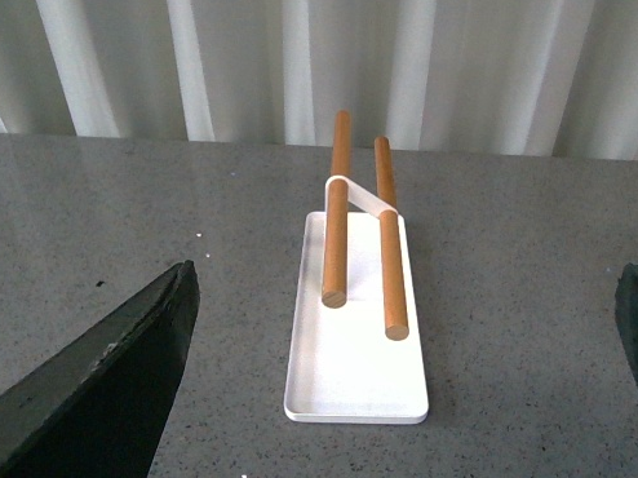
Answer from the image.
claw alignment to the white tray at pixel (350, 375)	left: 12 mm and down: 266 mm
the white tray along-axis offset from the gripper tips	192 mm
